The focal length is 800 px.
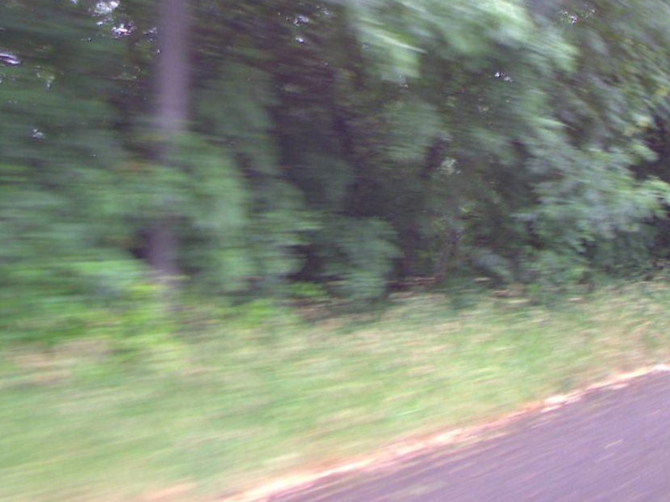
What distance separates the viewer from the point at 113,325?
5.39 m

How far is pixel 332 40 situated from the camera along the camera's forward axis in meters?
7.15

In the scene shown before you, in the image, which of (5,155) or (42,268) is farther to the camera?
(5,155)

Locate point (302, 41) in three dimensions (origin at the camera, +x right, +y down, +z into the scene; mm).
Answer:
(-299, -1813, 7211)

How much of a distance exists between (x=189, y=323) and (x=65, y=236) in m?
1.90

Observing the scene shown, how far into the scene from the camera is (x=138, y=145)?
245 inches

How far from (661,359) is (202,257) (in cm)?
479

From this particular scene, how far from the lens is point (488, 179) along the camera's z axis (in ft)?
31.0

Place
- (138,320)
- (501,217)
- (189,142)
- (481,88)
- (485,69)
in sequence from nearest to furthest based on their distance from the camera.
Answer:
1. (138,320)
2. (189,142)
3. (485,69)
4. (481,88)
5. (501,217)

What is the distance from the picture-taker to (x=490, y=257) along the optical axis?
9.91 m

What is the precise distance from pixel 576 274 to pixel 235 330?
5361 mm

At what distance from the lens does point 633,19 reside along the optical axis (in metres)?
9.10

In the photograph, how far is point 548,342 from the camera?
7093mm

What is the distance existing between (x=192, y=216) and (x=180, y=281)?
691mm

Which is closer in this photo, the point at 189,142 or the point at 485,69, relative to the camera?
the point at 189,142

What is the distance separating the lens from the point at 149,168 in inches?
226

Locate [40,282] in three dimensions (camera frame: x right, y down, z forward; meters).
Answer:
(-1.88, 0.20, 4.93)

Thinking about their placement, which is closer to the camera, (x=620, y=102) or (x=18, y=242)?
(x=18, y=242)

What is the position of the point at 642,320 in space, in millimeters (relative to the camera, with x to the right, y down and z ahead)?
(3002, 654, 8654)

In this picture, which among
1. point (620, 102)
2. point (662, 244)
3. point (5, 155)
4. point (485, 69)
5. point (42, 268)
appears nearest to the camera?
point (42, 268)

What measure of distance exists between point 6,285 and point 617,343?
5301mm

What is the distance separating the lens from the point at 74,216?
5.34m

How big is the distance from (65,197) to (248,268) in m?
1.69
